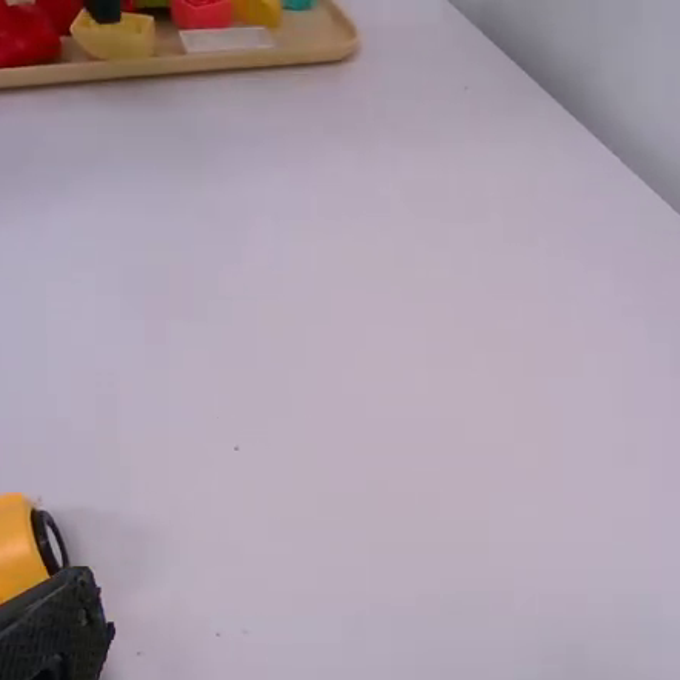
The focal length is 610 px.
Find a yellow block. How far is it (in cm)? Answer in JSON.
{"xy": [125, 39], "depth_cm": 40.6}
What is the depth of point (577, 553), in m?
0.24
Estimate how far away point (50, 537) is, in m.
0.21
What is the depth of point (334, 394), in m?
0.28
